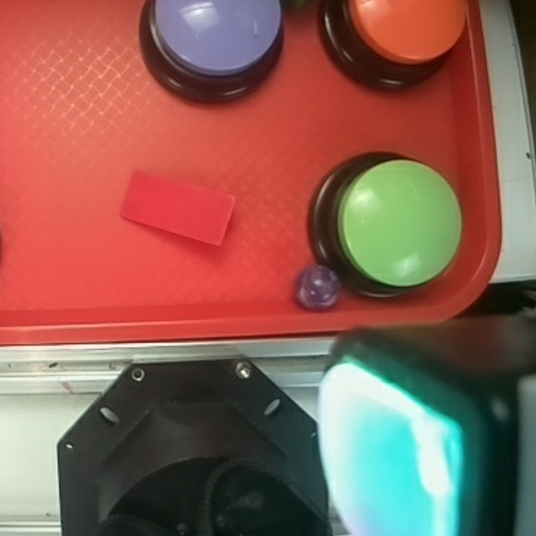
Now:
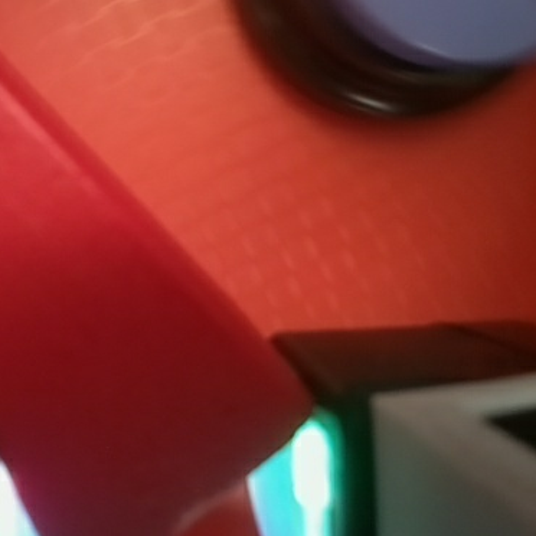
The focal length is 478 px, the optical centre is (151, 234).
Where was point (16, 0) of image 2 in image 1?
[76, 109]
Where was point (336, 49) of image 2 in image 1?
[202, 80]
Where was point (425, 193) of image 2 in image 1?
[269, 120]
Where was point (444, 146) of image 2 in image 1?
[268, 98]
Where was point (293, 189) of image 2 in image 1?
[213, 140]
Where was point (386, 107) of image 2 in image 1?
[234, 93]
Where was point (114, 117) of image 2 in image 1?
[130, 139]
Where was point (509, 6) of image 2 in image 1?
[252, 41]
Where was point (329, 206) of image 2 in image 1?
[231, 141]
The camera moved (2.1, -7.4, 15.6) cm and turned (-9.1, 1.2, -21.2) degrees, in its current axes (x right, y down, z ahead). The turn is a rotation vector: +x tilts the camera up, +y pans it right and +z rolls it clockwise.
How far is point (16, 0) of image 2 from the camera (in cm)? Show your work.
In image 1: (76, 109)
Lens distortion: too large to triangulate
Estimated depth: about 11.8 cm
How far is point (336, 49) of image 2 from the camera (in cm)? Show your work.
In image 1: (202, 80)
Lens distortion: small
Without the rotation = (202, 80) rotated by (9.1, -1.2, 21.2) degrees = (265, 23)
Shift in x = 265 - 336 = -71 px
Pixels from centre = 265 - 151 = 114 px
Depth = (focal length * move right - pixels from centre * move ahead) / shift = (478 * 2.1 - 114 * 15.6) / (-71) = (1003.8 - 1778.4) / (-71) = -774.6 / (-71) = 10.9 cm
